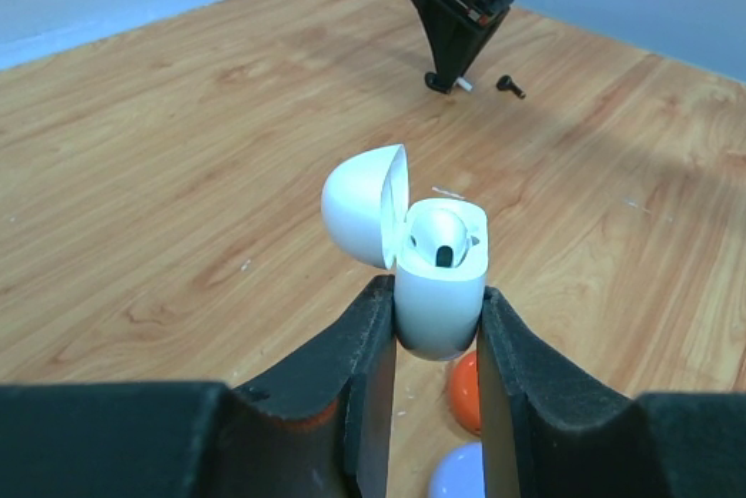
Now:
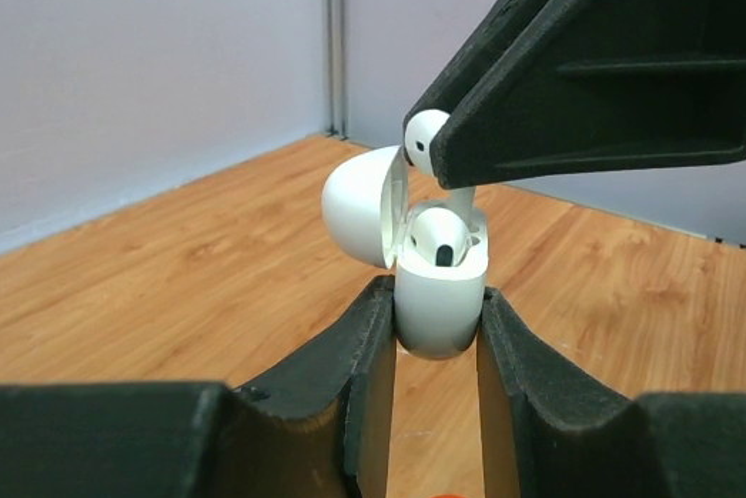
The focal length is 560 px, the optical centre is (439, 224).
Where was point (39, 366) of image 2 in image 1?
[67, 179]
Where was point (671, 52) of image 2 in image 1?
moved
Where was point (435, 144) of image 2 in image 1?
moved
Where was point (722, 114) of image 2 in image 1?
moved
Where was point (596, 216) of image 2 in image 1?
[676, 67]
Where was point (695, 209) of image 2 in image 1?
out of view
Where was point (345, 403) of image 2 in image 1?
on the gripper
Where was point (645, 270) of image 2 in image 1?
[728, 130]
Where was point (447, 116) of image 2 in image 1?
moved
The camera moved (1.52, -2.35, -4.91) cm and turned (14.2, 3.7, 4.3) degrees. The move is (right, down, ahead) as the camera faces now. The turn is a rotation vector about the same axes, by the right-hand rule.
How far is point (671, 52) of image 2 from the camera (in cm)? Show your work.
Same point in image 1: it moved, so can't triangulate
Depth by eye ≈ 13.4 cm
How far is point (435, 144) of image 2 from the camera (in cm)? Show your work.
Same point in image 1: it moved, so can't triangulate
Depth by eye ≈ 12.6 cm
